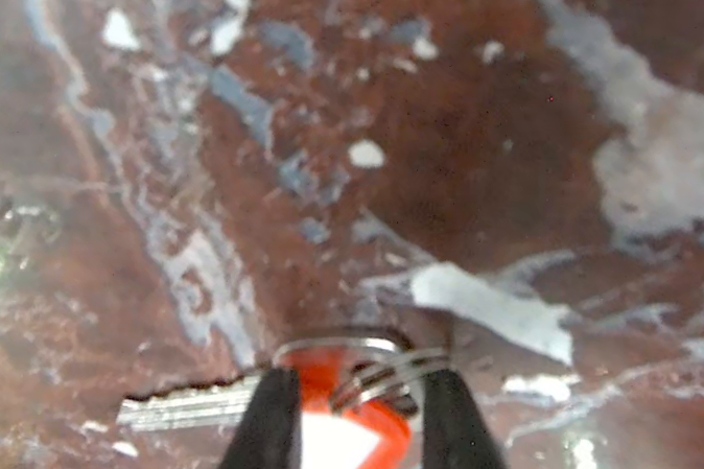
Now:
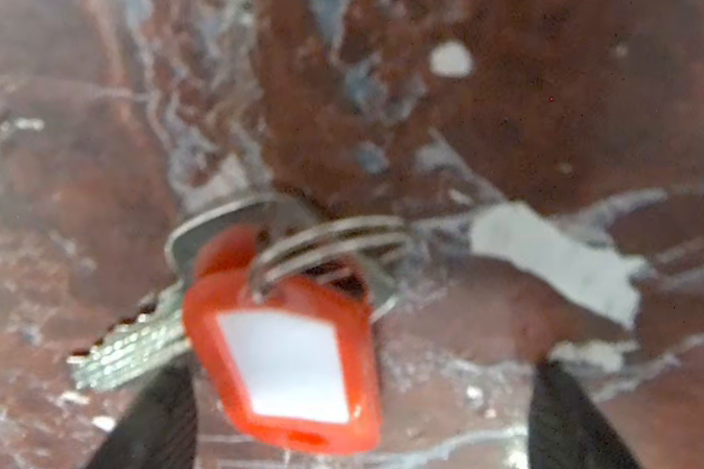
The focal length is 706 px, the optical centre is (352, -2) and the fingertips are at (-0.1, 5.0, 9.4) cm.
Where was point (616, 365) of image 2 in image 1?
[565, 395]
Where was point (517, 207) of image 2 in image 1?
[447, 267]
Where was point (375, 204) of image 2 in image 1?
[325, 267]
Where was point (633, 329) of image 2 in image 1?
[573, 365]
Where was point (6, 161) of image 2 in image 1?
[13, 239]
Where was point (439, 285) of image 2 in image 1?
[393, 331]
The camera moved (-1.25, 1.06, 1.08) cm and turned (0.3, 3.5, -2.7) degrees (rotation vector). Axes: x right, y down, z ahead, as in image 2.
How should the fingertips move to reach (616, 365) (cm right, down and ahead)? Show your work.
Same point in image 1: (565, 395)
Lens distortion: small
Corrected for the turn = (565, 395) rotated by (-0.3, -3.5, 2.7) degrees = (501, 402)
Disparity in x = 501 - 616 = -115 px
Pixels from centre = 501 - 352 = 149 px
Depth = (focal length · move right - pixels from centre · move ahead) / disparity = (706 · (-1.25) - 149 · 1.08) / (-115) = (-882.5 - 160.92) / (-115) = -1043.42 / (-115) = 9.1 cm
Right of the camera ≈ 3.4 cm
Down from the camera ≈ 4.4 cm
Offset = (right, down, depth) - fingertips = (3.4, 4.4, 9.1) - (-0.1, 5.0, 9.4) = (3.5, -0.6, -0.3) cm
Between the fingers? maybe
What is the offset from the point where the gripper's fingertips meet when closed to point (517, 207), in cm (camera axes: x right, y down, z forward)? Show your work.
Same point in image 1: (447, 267)
Lens distortion: small
Corrected for the turn = (447, 267) rotated by (-0.3, -3.5, 2.7) degrees = (391, 273)
Disparity in x = 391 - 517 = -126 px
Pixels from centre = 391 - 352 = 39 px
Depth = (focal length · move right - pixels from centre · move ahead) / disparity = (706 · (-1.25) - 39 · 1.08) / (-126) = (-882.5 - 42.12) / (-126) = -924.62 / (-126) = 7.3 cm
Right of the camera ≈ 1.7 cm
Down from the camera ≈ 2.0 cm
Offset = (right, down, depth) - fingertips = (1.7, 2.0, 7.3) - (-0.1, 5.0, 9.4) = (1.8, -3.0, -2.1) cm
Between the fingers? no
